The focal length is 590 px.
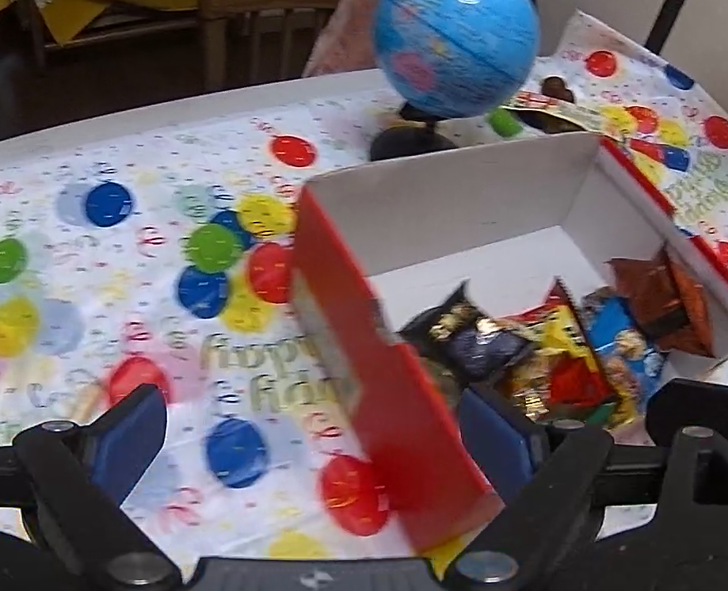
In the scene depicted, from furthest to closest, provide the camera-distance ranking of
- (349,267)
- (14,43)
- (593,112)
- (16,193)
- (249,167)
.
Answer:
(14,43), (593,112), (249,167), (16,193), (349,267)

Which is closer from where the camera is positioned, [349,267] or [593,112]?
[349,267]

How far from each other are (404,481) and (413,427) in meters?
0.04

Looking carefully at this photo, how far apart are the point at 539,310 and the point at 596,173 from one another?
0.550 feet

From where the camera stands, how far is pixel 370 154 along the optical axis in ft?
1.81

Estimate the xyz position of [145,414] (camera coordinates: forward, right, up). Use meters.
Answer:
(0.130, -0.050, -0.028)

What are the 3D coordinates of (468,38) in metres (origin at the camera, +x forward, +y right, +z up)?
(0.399, 0.079, 0.185)

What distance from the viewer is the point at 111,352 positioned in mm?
369

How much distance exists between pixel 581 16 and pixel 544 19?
37.7 cm

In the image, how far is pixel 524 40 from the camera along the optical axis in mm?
416

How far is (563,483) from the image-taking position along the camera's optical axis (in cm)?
8.4

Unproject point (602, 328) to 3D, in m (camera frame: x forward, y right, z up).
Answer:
(0.414, 0.176, -0.026)

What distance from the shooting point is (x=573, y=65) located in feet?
2.35

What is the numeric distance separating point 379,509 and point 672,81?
0.63 m

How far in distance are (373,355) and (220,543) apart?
0.450 feet

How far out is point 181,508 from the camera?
315mm

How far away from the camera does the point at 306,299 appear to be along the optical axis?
38.4 cm

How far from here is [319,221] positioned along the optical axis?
33.4 cm

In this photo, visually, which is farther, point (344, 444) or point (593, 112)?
point (593, 112)

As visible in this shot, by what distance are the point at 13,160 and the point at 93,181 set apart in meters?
0.09

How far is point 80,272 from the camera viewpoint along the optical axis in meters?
0.40

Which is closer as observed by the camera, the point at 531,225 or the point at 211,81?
the point at 531,225

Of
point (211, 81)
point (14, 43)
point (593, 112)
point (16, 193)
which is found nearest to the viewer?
point (16, 193)
